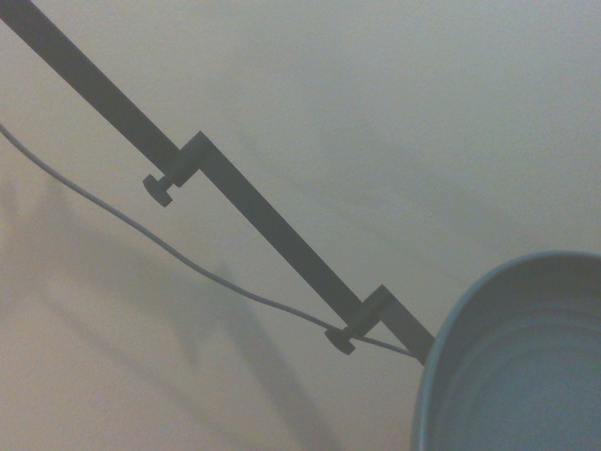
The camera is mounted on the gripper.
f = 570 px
**I'm checking: the point at column 32, row 213 further than 80 cm from the camera?**
nope

**Tell me how far it is between the point at column 32, row 213 and the point at column 69, row 47.**
20.5 cm

**Camera-to-point at column 579, row 42 range?**
68.5 cm

**I'm wondering how far the point at column 516, row 68 is from the point at column 579, row 42.**
8.6 cm

**delta depth the point at column 516, row 68 vs the point at column 69, row 47?**
20.6 cm

**Where along the depth axis is the point at column 342, row 277, counting from the camera?**
69.8 cm

**quick check: the point at column 547, row 241 or the point at column 54, row 167 closer to cam?**
the point at column 54, row 167

